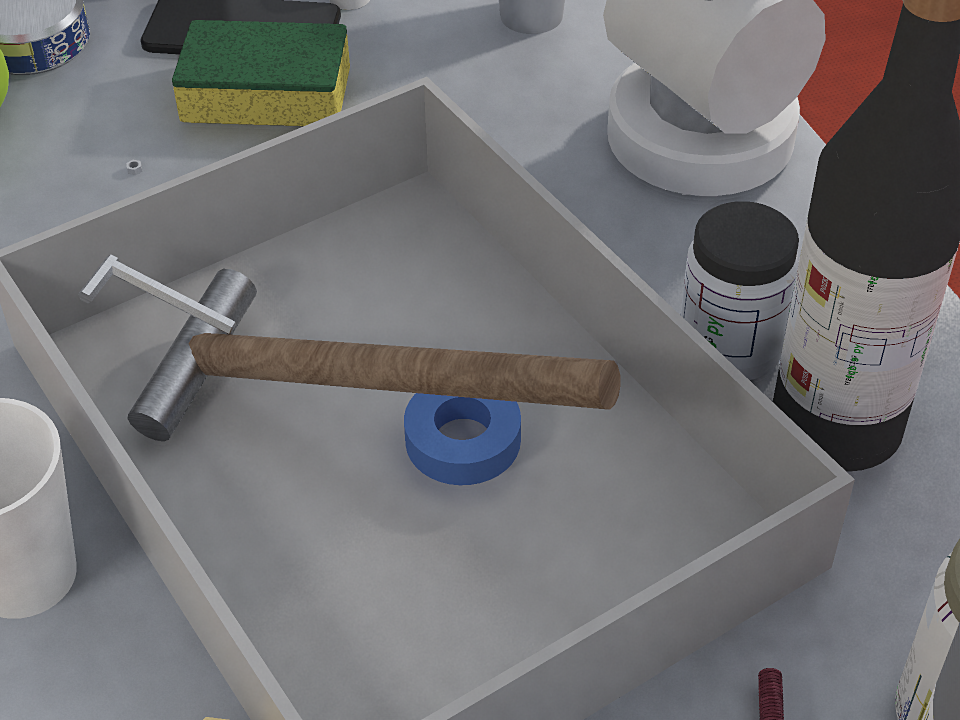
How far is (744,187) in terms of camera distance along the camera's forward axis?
102.7cm

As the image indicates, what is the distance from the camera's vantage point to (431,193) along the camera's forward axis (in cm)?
103.3

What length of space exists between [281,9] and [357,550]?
504 mm

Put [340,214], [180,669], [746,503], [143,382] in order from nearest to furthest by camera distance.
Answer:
[180,669], [746,503], [143,382], [340,214]

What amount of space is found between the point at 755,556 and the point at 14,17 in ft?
2.247

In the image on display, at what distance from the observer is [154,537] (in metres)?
0.788

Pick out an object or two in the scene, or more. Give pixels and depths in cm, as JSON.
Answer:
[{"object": "hammer", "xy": [353, 367], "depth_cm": 83.5}]

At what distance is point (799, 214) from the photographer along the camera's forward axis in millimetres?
1019

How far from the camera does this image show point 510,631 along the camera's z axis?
79.9 centimetres

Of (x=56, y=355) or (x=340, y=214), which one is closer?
(x=56, y=355)

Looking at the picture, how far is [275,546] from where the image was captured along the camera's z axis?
0.838 m

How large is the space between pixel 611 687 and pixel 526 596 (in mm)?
75

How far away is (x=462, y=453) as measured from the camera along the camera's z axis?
856mm

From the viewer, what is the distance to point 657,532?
0.841 meters

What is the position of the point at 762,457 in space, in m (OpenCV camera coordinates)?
(0.151, 0.052, 0.828)

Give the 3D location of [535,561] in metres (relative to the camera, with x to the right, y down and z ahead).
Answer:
(0.030, 0.107, 0.829)

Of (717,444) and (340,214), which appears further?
(340,214)

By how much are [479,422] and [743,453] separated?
153 millimetres
